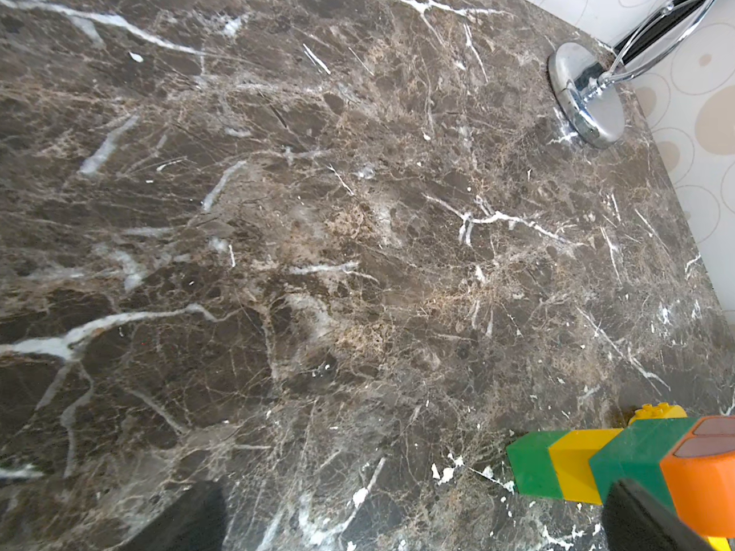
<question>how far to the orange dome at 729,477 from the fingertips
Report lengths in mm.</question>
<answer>~160 mm.</answer>
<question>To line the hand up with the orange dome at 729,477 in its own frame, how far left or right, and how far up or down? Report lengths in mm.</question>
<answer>139 mm to the right, 58 mm down.</answer>
